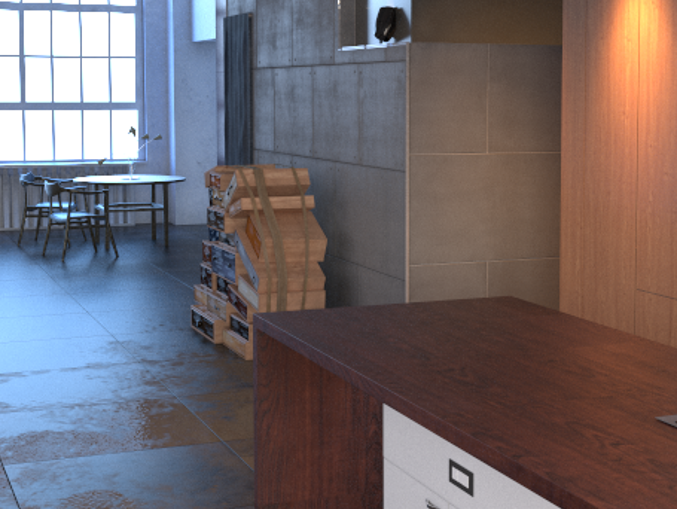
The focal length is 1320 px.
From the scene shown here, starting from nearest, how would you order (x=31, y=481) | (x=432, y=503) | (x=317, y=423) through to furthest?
(x=432, y=503)
(x=317, y=423)
(x=31, y=481)

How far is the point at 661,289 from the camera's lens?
6.47m

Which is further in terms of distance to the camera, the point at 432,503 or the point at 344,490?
the point at 344,490

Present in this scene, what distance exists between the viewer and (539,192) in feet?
28.2

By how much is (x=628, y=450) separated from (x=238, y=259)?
6338 millimetres

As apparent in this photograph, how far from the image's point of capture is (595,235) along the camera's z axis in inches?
277

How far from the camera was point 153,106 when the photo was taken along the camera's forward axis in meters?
18.4

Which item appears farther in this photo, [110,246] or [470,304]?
[110,246]

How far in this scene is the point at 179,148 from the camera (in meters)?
18.2

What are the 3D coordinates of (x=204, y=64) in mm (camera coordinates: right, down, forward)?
(-1827, -2603, 18177)

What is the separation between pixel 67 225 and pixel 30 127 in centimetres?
392

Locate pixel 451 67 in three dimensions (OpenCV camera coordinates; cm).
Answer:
(71, -118, 828)

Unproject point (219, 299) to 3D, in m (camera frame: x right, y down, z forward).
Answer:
(-0.86, 0.33, 9.77)

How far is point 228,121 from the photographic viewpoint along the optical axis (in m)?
12.2

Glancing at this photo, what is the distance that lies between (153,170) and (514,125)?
10713mm

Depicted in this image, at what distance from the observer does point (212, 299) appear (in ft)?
32.7

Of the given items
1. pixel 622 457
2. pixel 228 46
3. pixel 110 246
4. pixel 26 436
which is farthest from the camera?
pixel 110 246

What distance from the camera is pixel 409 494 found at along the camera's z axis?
4099 millimetres

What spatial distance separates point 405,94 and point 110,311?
4039 mm

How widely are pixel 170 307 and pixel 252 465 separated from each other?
194 inches

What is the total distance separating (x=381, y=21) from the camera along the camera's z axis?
8.59m

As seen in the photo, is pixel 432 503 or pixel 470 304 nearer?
pixel 432 503

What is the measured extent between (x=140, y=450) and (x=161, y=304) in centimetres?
471
